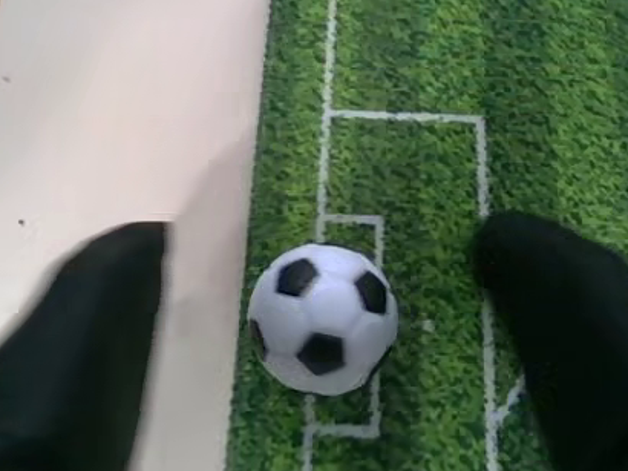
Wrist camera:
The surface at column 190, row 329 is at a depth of 106 mm.
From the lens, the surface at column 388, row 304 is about 90 mm away.
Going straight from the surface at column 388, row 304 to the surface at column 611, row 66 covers 68 mm.
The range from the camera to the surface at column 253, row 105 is 116 mm.
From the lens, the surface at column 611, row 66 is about 115 mm away.
